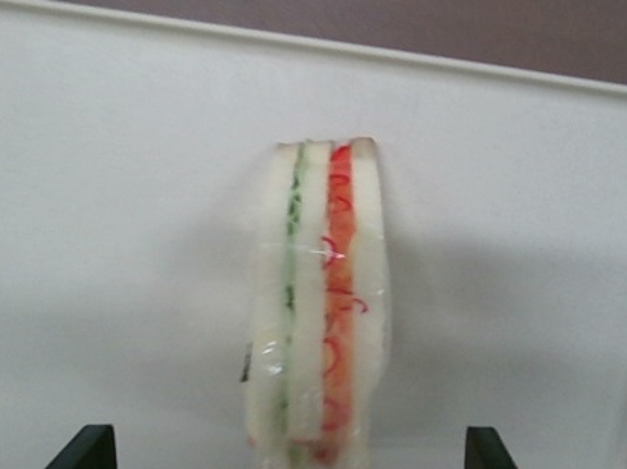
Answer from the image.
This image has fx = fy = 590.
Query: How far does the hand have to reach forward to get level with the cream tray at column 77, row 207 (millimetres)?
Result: ~130 mm
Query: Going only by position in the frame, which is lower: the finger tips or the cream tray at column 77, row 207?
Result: The finger tips
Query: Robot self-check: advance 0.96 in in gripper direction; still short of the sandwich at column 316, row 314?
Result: Yes
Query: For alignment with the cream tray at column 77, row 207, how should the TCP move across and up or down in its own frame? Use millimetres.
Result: Left by 113 mm, up by 50 mm
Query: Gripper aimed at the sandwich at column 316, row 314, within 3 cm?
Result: Yes
